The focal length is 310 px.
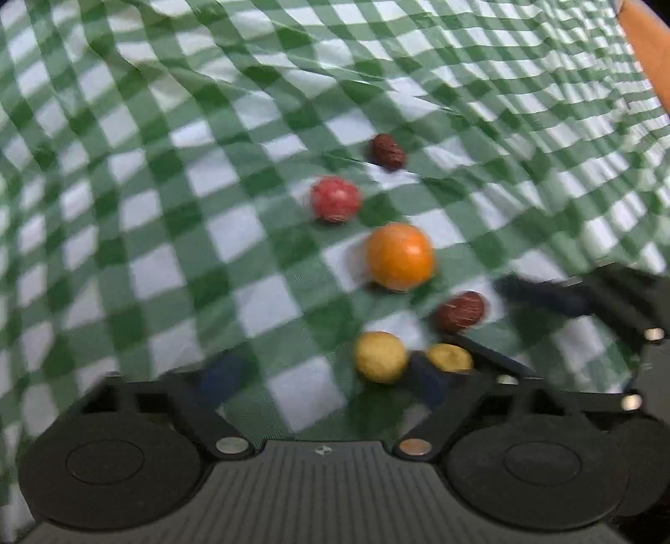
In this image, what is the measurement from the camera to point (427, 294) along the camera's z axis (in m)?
0.174

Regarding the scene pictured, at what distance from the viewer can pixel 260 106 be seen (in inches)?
9.01

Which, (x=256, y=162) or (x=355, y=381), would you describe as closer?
(x=355, y=381)

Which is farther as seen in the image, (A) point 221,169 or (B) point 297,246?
(A) point 221,169

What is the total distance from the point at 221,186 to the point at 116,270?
95mm

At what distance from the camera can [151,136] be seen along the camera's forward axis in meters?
0.223

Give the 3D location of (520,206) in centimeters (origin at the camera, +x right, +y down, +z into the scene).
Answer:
(14.3, -5.4, 19.3)

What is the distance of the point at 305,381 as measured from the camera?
154 millimetres

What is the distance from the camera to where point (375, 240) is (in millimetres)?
165

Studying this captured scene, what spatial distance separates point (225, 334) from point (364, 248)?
0.091 meters

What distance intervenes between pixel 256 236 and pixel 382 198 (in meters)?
0.088

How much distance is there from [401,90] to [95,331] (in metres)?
0.331

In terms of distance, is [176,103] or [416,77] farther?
[416,77]

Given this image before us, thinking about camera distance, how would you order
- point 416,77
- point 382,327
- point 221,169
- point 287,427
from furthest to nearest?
point 416,77 → point 221,169 → point 382,327 → point 287,427

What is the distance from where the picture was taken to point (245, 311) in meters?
0.172

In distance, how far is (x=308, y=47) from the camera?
23.4cm

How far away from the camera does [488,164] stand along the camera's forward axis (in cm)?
21.2

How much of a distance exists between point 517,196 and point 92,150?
1.218 feet

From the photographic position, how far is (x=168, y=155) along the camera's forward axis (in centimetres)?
21.7

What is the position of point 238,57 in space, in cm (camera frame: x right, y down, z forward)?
(-7.8, -19.7, 21.8)

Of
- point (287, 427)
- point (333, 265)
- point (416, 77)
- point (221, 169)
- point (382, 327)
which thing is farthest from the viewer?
point (416, 77)

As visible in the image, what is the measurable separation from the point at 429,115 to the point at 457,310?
158 mm

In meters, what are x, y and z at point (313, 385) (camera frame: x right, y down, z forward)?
(-0.007, 0.054, 0.153)
